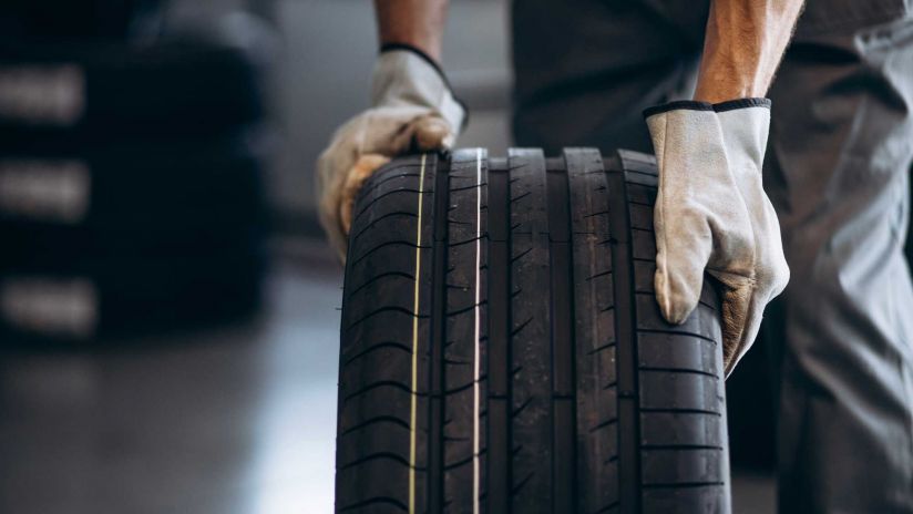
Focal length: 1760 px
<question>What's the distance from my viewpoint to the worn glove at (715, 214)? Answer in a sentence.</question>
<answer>The worn glove at (715, 214) sits about 1.21 meters away.</answer>
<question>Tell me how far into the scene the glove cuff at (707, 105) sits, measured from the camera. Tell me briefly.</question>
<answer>About 1.24 meters.</answer>
